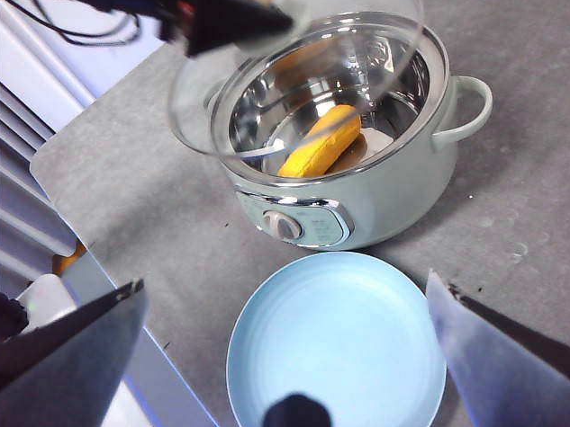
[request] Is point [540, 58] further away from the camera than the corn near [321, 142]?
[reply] Yes.
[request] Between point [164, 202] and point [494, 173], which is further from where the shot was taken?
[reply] Point [164, 202].
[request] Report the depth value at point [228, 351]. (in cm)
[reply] 40.6 centimeters.
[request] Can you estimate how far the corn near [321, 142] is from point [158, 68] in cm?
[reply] 52.1 centimeters.
